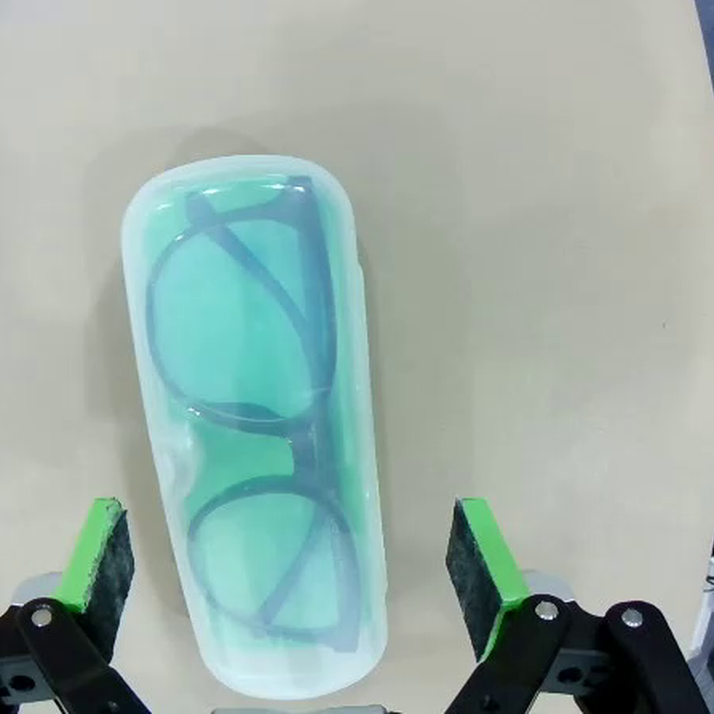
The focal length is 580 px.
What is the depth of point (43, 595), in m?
0.086
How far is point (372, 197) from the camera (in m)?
0.169
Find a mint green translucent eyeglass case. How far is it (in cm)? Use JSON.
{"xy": [245, 289], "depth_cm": 14.6}
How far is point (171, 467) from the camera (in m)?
0.156
